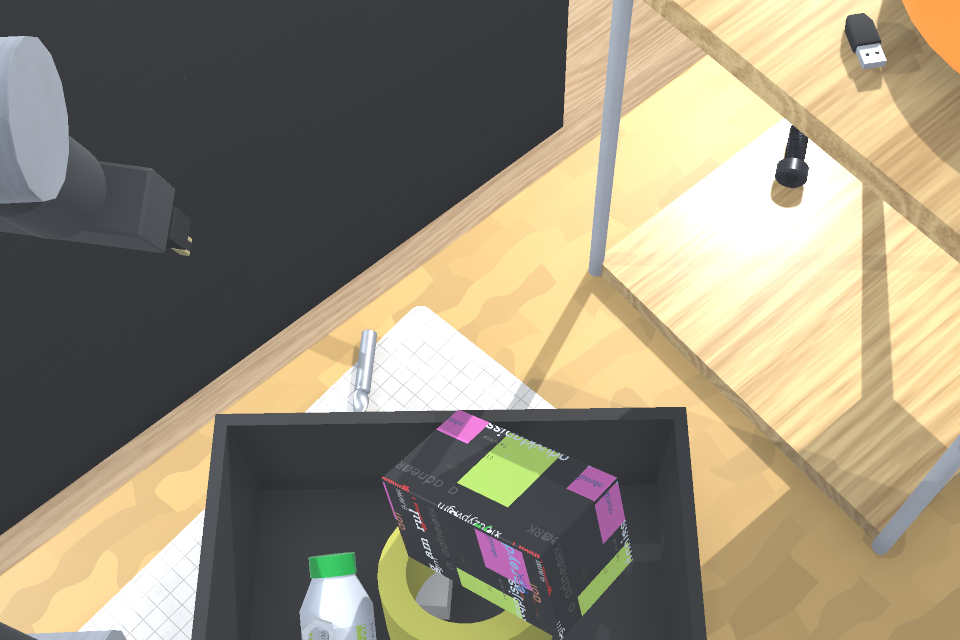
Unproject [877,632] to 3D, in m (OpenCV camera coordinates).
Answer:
(0.268, 0.210, 0.827)

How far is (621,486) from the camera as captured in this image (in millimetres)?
877

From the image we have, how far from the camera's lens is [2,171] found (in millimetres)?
515

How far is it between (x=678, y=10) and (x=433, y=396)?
1.213 feet

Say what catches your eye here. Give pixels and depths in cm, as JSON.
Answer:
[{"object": "USB stick", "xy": [864, 40], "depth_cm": 63.1}, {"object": "bolt", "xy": [793, 161], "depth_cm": 95.8}]

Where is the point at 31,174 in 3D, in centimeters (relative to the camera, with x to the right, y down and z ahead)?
(-19.2, -6.2, 52.6)

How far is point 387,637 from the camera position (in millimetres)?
832

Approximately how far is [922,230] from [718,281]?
1.098 feet

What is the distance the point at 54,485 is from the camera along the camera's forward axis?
1.522 m

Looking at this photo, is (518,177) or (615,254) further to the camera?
(518,177)

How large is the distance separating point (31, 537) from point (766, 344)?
3.303 ft

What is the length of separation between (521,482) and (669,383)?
254mm

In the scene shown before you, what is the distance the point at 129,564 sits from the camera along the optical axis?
86.5cm

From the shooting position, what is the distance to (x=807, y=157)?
0.989 metres

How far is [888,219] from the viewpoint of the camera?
959 mm

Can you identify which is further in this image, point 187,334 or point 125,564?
point 187,334

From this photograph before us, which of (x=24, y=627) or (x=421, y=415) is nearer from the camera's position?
(x=421, y=415)

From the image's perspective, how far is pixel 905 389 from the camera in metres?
0.890
